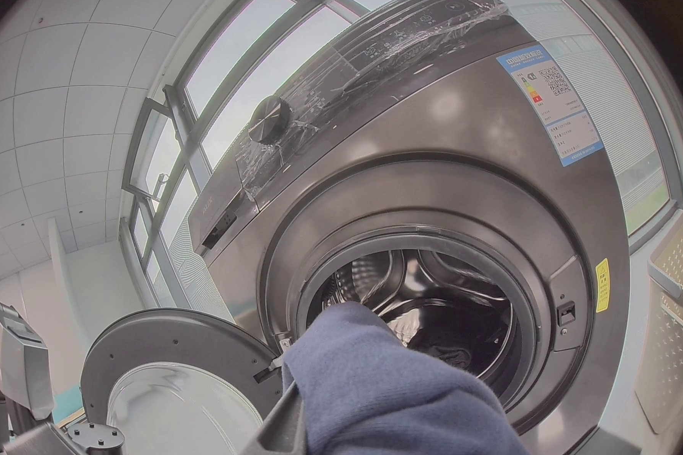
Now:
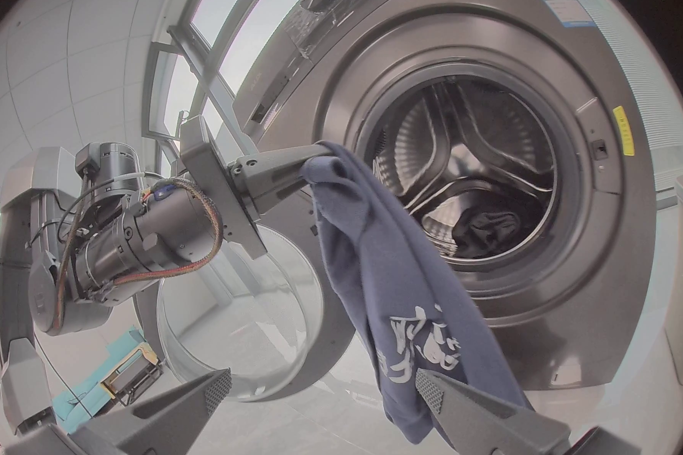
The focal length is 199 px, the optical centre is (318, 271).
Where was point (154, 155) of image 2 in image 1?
[130, 210]
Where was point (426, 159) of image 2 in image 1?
[382, 275]
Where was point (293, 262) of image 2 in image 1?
[237, 409]
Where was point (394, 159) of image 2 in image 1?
[352, 272]
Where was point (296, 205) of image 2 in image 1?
[240, 355]
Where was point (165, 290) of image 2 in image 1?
[115, 415]
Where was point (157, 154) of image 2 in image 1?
[133, 210]
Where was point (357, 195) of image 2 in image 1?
moved
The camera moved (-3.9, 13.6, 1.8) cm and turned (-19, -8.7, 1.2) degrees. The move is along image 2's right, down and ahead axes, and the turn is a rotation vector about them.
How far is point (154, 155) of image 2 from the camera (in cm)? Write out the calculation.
Same point in image 1: (130, 210)
Lens distortion: too large to triangulate
Estimated depth ≈ 230.1 cm
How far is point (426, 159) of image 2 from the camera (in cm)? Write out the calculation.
Same point in image 1: (382, 275)
Lens distortion: too large to triangulate
Estimated depth ≈ 42.9 cm
